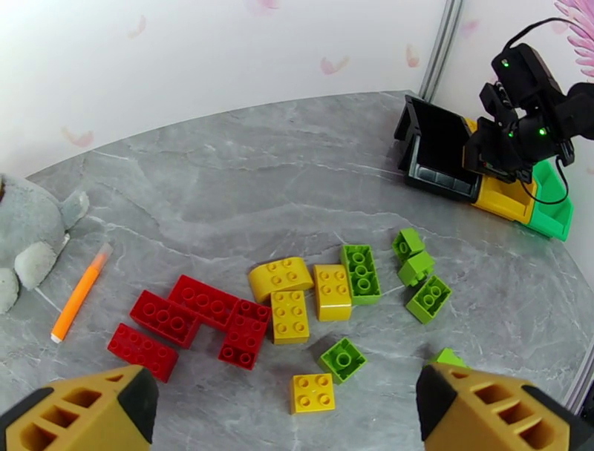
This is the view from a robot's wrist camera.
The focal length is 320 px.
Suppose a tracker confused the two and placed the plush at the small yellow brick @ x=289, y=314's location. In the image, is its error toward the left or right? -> right
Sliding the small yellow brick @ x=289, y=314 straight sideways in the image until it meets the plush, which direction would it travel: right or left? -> left
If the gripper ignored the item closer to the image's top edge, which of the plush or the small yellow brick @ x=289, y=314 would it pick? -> the small yellow brick
